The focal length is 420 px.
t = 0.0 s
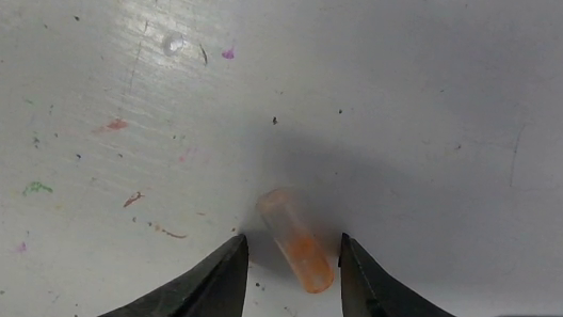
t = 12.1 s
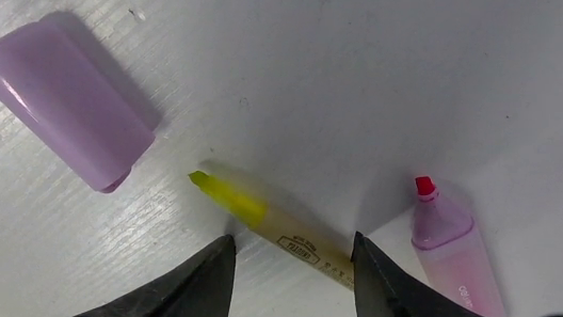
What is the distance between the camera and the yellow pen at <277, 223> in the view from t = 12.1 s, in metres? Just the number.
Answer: 0.142
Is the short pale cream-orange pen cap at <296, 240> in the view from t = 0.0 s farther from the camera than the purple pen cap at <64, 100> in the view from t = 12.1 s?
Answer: Yes
